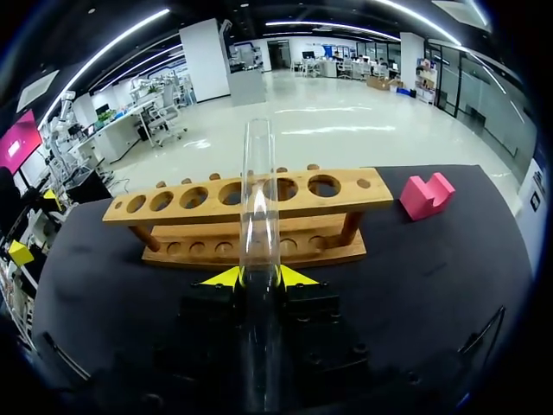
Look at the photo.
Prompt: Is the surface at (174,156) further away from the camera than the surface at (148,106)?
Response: nope

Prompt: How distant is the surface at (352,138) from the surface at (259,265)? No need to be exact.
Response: 228cm

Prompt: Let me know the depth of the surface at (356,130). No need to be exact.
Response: 210cm

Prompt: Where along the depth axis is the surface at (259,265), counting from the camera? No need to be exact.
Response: 9cm

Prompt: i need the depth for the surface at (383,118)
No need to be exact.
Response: 240cm

